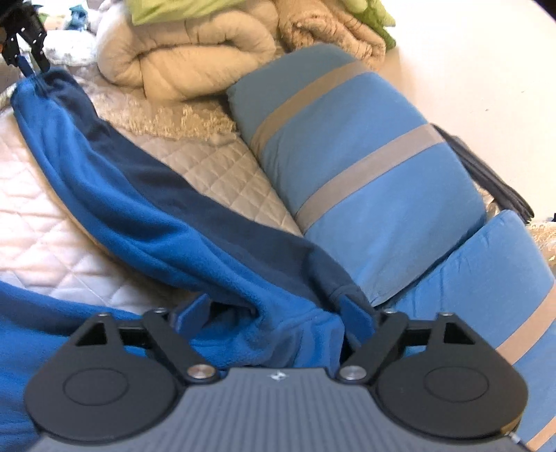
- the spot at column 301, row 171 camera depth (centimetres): 46.6
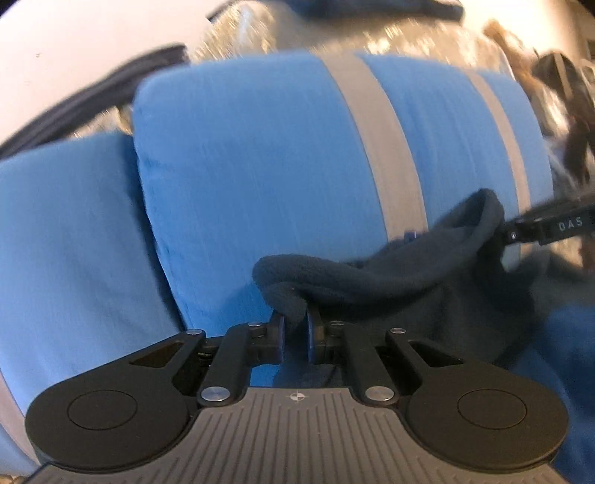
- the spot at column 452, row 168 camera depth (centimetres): 23.3
